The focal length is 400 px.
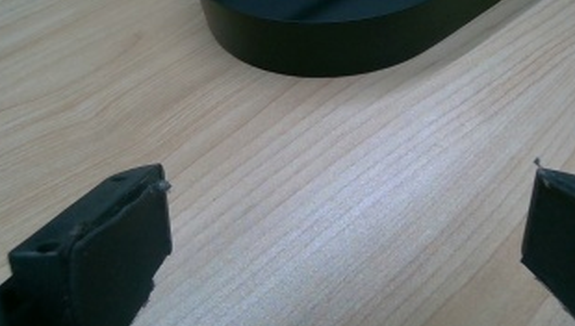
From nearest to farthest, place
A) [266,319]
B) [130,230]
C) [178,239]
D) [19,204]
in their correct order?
1. [130,230]
2. [266,319]
3. [178,239]
4. [19,204]

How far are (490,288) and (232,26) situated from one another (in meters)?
0.16

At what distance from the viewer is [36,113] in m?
0.21

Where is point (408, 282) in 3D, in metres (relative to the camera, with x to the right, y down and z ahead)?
(0.040, 0.039, 0.131)

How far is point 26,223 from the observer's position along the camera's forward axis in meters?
0.17

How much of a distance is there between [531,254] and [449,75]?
0.12m

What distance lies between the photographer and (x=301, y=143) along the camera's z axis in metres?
0.17

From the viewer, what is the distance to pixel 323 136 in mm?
173

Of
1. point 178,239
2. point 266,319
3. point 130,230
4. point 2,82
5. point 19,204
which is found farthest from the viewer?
point 2,82

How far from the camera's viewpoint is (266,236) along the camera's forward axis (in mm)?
149

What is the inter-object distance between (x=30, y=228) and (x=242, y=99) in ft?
0.34

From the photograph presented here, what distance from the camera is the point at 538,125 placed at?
0.528 ft

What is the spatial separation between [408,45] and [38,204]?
0.18 metres

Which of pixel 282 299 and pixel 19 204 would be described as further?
pixel 19 204

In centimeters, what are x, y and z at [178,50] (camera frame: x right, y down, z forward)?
(-5.9, -6.2, 22.3)

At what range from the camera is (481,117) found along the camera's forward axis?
167 mm

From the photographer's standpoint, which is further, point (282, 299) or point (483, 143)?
point (483, 143)

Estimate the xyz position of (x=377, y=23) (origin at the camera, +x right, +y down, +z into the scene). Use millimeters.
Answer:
(39, -61, 173)

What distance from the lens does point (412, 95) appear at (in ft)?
0.59

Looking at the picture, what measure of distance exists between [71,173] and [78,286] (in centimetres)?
13.3

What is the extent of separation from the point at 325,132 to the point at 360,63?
40 millimetres

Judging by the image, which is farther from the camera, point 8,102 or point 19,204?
point 8,102

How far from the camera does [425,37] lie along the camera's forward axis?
7.46 inches
